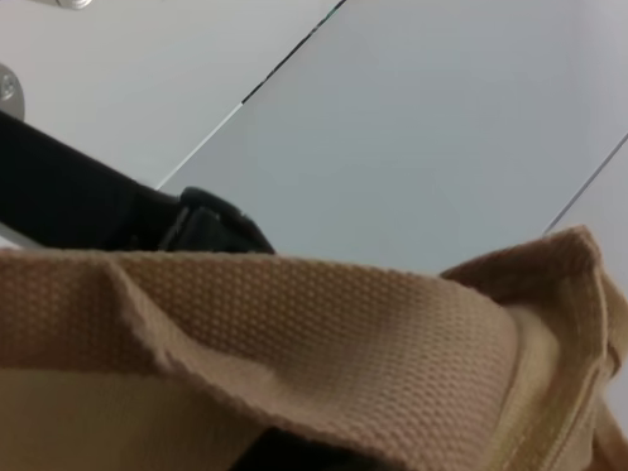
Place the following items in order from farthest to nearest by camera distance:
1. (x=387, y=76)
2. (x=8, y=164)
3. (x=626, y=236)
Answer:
1. (x=387, y=76)
2. (x=626, y=236)
3. (x=8, y=164)

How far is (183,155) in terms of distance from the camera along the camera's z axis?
2.827ft

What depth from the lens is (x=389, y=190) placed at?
0.745m

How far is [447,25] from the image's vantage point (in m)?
0.840

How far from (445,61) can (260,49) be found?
0.690 feet

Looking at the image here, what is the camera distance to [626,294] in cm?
60.4

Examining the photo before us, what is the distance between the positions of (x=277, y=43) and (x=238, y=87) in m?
0.070

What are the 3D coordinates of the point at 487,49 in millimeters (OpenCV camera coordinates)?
(179, -192, 801)

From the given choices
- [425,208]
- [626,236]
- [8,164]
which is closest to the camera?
[8,164]

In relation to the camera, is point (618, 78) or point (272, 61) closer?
point (618, 78)

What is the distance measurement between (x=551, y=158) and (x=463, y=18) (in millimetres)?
223

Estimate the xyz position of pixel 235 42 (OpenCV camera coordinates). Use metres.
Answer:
(-0.087, -0.214, 0.851)

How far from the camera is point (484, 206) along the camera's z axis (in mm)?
696

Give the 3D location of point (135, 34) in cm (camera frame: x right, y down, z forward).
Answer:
(-17.8, -20.1, 77.0)

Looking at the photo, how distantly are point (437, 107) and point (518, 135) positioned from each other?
9.4cm

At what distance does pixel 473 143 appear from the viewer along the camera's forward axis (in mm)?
740

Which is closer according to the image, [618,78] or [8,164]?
[8,164]

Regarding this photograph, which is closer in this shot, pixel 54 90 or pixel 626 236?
pixel 626 236

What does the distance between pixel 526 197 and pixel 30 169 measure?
52.5cm

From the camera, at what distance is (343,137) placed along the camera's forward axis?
2.648 ft

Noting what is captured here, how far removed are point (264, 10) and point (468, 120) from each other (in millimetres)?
269

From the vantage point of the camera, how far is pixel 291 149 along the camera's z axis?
0.824 metres

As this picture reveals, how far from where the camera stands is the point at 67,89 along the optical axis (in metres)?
0.745
